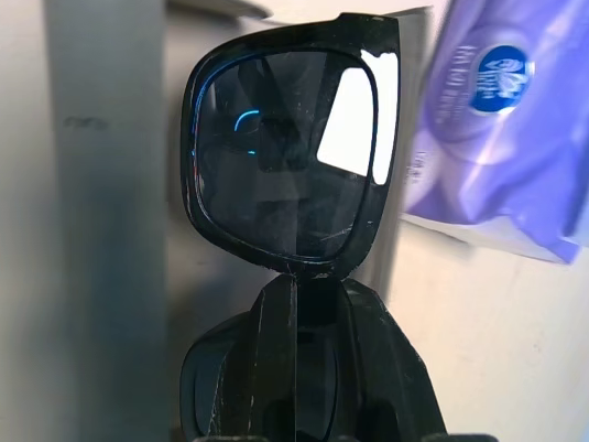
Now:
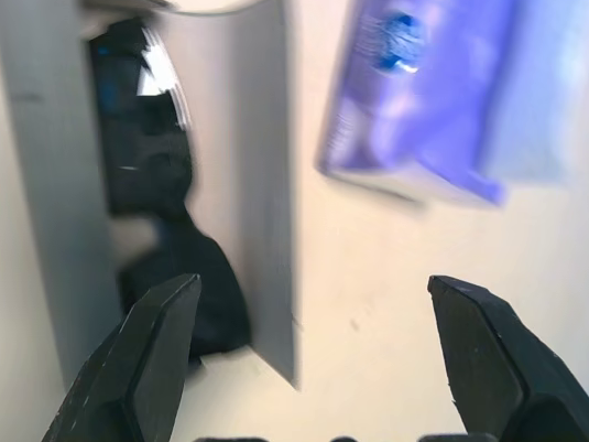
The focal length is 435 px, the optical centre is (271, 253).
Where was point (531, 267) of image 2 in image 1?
[554, 309]
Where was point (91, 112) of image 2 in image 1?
[161, 144]
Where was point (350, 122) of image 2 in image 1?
[427, 161]
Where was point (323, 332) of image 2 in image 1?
hidden
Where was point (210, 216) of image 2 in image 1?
hidden
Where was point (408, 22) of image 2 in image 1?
[517, 57]
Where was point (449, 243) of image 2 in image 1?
[488, 285]
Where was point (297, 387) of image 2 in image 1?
hidden
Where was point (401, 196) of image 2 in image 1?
[452, 237]
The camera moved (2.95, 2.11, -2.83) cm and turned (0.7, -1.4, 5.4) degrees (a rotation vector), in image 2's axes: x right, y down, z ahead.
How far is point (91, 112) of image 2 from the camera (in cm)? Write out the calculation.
Same point in image 1: (161, 144)
Lens distortion: small
Without the rotation = (161, 144) rotated by (-0.7, 1.4, -5.4) degrees = (163, 160)
Parallax in x = 163 - 91 = 72 px
Pixels from centre = 163 - 271 = -108 px
Depth = (focal length * move right - pixels from centre * move ahead) / parallax = (435 * 2.95 - (-108) * (-2.83)) / 72 = (1283.25 - 305.64) / 72 = 977.61 / 72 = 13.6 cm
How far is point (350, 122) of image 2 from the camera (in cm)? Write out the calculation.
Same point in image 1: (427, 161)
Lens distortion: small
Without the rotation = (427, 161) rotated by (-0.7, 1.4, -5.4) degrees = (429, 151)
Parallax in x = 429 - 350 = 79 px
Pixels from centre = 429 - 271 = 158 px
Depth = (focal length * move right - pixels from centre * move ahead) / parallax = (435 * 2.95 - 158 * (-2.83)) / 79 = (1283.25 - (-447.14)) / 79 = 1730.39 / 79 = 21.9 cm
